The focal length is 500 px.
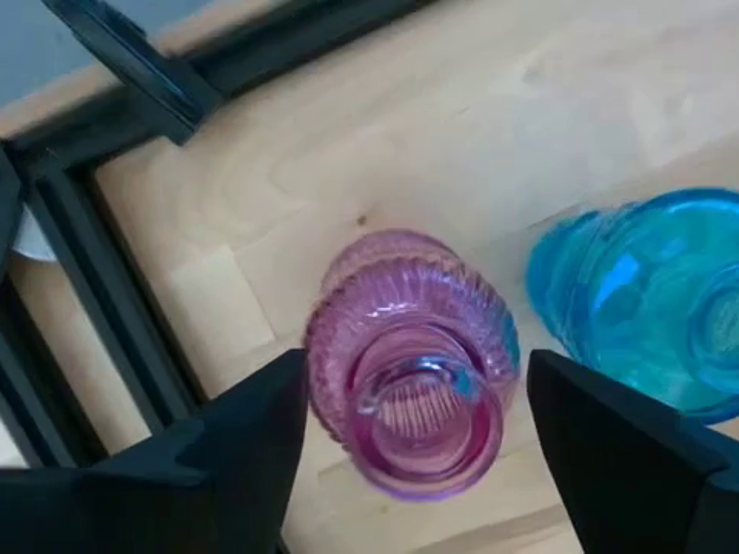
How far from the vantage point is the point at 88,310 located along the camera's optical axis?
0.199 meters

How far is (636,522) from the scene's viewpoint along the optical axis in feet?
0.226

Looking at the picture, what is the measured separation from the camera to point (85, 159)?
0.194 m

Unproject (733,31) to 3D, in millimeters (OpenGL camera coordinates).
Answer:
(148, 99, -200)

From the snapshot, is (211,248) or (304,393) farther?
(211,248)

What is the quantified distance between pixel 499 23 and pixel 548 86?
0.032 meters

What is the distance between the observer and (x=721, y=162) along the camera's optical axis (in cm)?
20.7

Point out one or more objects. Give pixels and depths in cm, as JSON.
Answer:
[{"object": "teal-blue vase", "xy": [675, 300], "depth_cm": 12.8}, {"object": "ribbed pink vase", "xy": [411, 362], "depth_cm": 10.6}]

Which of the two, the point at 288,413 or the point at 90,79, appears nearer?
the point at 288,413

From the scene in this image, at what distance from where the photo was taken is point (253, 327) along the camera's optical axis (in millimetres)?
218

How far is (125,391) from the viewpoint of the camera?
22.0 cm

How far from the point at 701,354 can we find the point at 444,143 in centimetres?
12.3

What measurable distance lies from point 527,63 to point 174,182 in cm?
15.4

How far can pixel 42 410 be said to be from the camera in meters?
0.203

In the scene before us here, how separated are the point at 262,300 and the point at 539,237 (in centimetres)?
12.2

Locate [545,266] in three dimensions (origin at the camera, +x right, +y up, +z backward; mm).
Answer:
(66, 4, -185)

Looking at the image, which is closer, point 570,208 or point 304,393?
point 304,393

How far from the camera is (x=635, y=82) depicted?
20.3 cm
